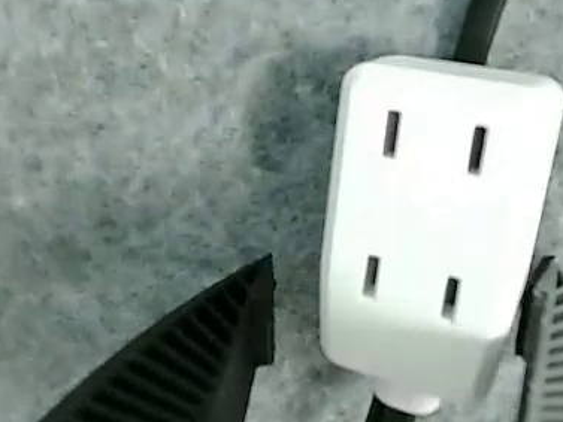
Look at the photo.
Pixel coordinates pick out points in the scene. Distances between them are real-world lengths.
The distance from the point at [147, 397] to the point at [429, 370] is 1.6 inches.
The estimated depth of the point at [429, 370] from the camera is 4.1 inches.
The camera sees the point at [121, 331] at a depth of 5.3 inches.
The distance between the camera and the point at [303, 188] comes out to 4.7 inches.
From the point at [121, 331] to the point at [124, 105] it is 1.8 inches.
Relative to the camera, the point at [490, 321] sits at a depth of 3.8 inches.
Looking through the camera, the point at [147, 397] is about 3.7 inches away.
